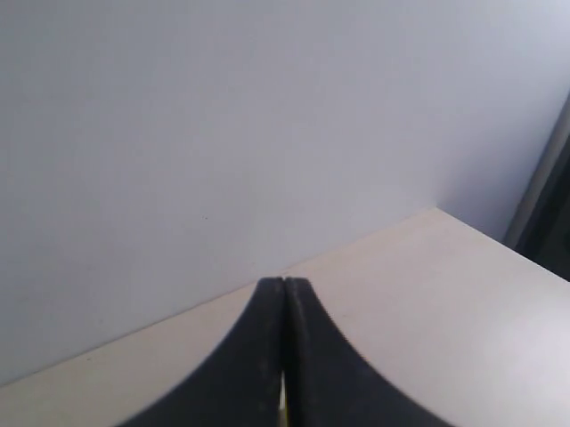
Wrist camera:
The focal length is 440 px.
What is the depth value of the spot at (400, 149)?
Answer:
0.848 m
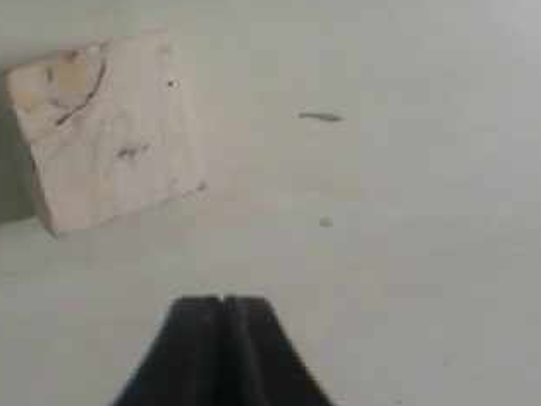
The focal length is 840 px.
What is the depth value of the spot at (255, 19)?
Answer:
0.244 m
